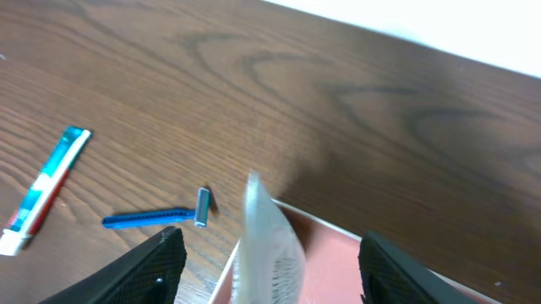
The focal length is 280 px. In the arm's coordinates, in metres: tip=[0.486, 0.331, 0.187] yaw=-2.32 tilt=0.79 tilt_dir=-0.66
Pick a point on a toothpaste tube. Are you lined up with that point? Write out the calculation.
Toothpaste tube: pixel (29, 216)
Going straight down, the gripper lands at: (285, 252)
Error right in the picture ≈ -0.262 m
Error up in the picture ≈ 0.032 m
Picture right, in the arm's axes = (cos(yaw), sin(yaw)) = (cos(-2.32), sin(-2.32)) = (-0.681, -0.732)
Picture up, in the arm's axes = (-sin(yaw), cos(yaw)) = (0.732, -0.681)
Move = error right × picture right + error up × picture up = -0.262 × (-0.681, -0.732) + 0.032 × (0.732, -0.681) = (0.202, 0.170) m
Target = tip + move = (0.486, 0.331) + (0.202, 0.170) = (0.688, 0.501) m
Distance to move = √(0.202² + 0.170²) = 0.264 m
Lined up (within 0.02 m)? 0.264 ≥ 0.02, so no
